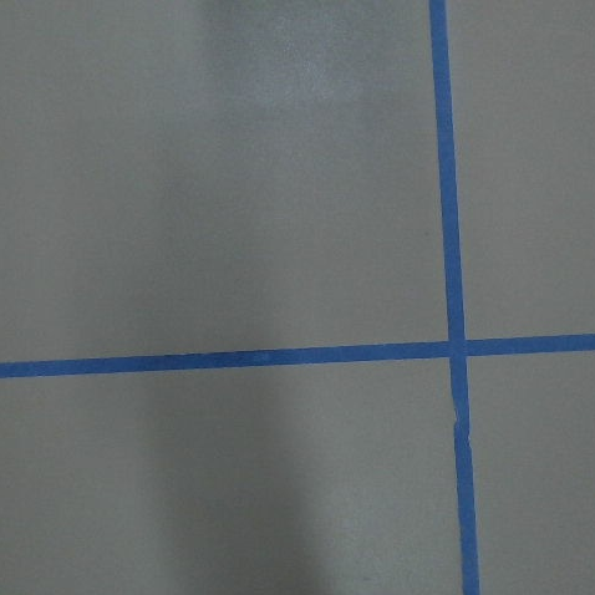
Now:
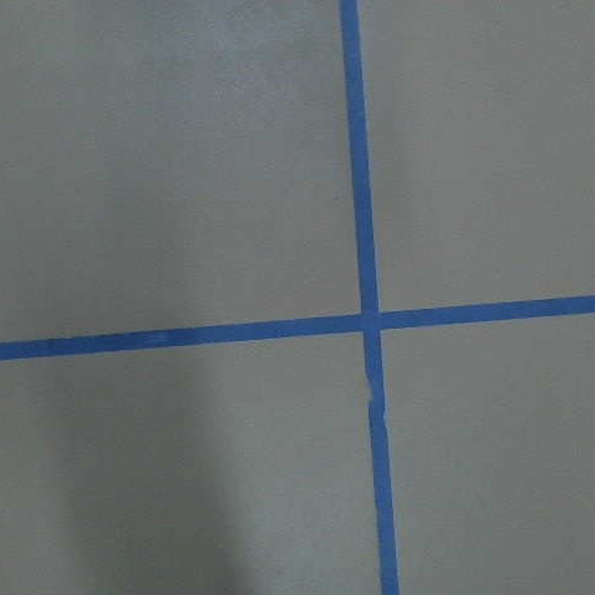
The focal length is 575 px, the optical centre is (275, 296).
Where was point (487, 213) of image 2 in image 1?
[569, 250]
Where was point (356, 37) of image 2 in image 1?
[447, 89]
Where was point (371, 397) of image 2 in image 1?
[456, 419]
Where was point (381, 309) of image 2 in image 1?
[467, 337]
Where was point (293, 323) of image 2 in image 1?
[384, 347]
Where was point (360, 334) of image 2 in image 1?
[447, 359]
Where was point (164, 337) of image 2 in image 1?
[267, 357]
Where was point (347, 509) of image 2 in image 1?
[432, 523]
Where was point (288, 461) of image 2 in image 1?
[377, 475]
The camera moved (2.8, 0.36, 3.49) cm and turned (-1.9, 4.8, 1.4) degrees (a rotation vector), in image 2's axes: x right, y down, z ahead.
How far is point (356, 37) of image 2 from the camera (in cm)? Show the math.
In image 1: (447, 89)
Lens distortion: small
Without the rotation = (447, 89) rotated by (1.9, -4.8, -1.4) degrees = (392, 68)
Disparity in x = 392 - 356 = 36 px
Pixels from centre = 392 - 275 = 117 px
Depth = (focal length * move right - pixels from centre * move ahead) / disparity = (575 * 2.8 - 117 * 3.49) / 36 = (1610 - 408.33) / 36 = 1201.67 / 36 = 33.4 cm
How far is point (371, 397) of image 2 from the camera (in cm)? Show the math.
In image 1: (456, 419)
Lens distortion: small
Without the rotation = (456, 419) rotated by (1.9, -4.8, -1.4) degrees = (406, 393)
Disparity in x = 406 - 371 = 35 px
Pixels from centre = 406 - 275 = 131 px
Depth = (focal length * move right - pixels from centre * move ahead) / disparity = (575 * 2.8 - 131 * 3.49) / 35 = (1610 - 457.19) / 35 = 1152.81 / 35 = 32.9 cm
